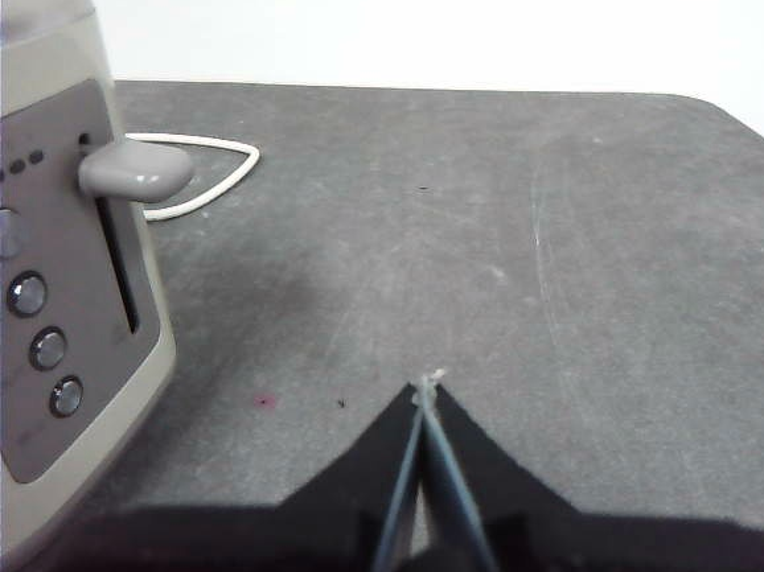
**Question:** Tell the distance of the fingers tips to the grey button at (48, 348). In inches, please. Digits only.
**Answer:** 5.2

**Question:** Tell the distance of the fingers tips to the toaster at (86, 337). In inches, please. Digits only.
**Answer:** 5.5

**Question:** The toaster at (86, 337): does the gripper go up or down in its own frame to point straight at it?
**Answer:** down

